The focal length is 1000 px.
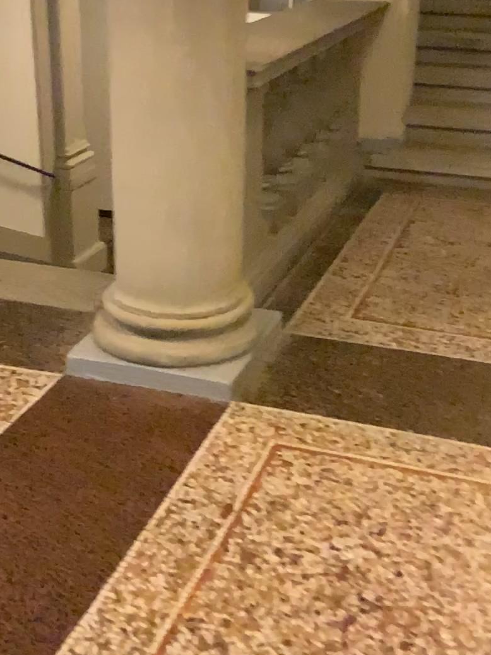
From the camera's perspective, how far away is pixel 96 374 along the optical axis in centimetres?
299

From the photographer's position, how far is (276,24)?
11.8ft

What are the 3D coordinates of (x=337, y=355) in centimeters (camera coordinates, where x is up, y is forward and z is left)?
(-9, 317, -29)

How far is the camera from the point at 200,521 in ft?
7.77

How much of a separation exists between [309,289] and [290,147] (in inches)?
24.5

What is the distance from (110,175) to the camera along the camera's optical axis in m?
2.79

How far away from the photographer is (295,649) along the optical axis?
1988 millimetres

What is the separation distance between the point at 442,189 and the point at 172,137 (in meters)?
2.45

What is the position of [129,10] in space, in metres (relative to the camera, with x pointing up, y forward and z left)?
(0.83, 2.58, 0.30)

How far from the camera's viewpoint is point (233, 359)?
294cm

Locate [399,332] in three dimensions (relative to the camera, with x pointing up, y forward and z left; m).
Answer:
(-0.01, 3.34, -0.51)

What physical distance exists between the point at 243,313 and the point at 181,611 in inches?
42.9

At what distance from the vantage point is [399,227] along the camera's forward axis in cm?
435

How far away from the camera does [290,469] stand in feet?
8.44

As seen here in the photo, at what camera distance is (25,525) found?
2340 mm
